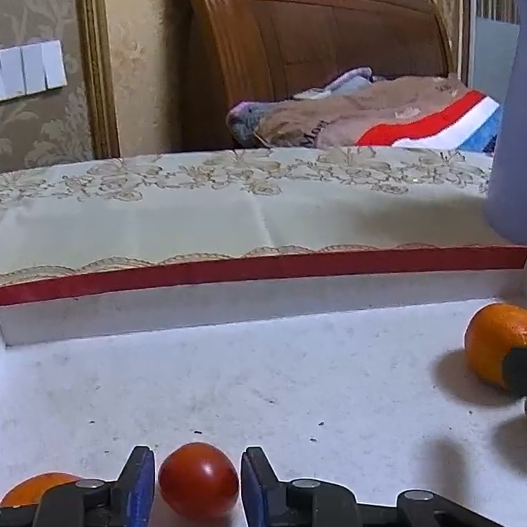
A tray lid slides in from the camera's right side. Which is hidden last: the orange at (x=499, y=326) or the small red tomato at (x=196, y=479)?
[1] the orange [2] the small red tomato
[2]
For someone standing across from the camera and looking straight back at it, is the orange at (x=499, y=326) to the left or right of the small red tomato at (x=196, y=479)?
[1] left [2] right
[1]
